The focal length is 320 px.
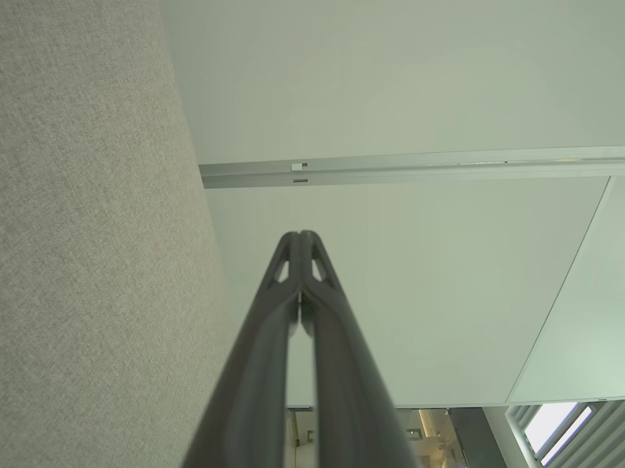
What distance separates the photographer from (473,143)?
67.7 cm

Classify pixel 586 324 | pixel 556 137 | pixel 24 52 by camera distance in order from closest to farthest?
pixel 24 52
pixel 556 137
pixel 586 324

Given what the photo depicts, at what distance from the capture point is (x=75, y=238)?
17.7 cm

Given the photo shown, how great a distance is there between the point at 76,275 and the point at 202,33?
1.860 ft

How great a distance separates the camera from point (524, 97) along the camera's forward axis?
0.633 meters

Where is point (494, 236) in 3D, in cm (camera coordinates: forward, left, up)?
(77.5, -42.9, -0.4)

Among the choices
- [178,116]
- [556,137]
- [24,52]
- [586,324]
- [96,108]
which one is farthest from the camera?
[586,324]

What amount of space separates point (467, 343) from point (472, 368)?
0.431 ft

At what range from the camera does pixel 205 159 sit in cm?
70.7

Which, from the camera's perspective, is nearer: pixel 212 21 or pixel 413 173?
pixel 212 21

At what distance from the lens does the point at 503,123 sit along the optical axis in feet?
2.166

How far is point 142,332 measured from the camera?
24.6 cm

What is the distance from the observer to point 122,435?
8.71 inches

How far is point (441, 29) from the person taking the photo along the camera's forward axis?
1.850ft

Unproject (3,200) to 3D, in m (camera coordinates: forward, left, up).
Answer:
(0.133, 0.145, 0.016)

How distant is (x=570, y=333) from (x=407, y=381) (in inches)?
19.71

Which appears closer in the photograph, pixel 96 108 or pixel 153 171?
pixel 96 108

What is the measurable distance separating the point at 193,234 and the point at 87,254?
0.172 metres

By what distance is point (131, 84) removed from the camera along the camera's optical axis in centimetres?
23.6

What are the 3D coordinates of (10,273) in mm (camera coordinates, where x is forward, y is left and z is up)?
(138, 145, -19)

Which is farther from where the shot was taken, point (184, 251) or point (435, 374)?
point (435, 374)

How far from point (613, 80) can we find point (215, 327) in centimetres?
84.4

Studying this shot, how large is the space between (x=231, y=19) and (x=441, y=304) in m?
0.852
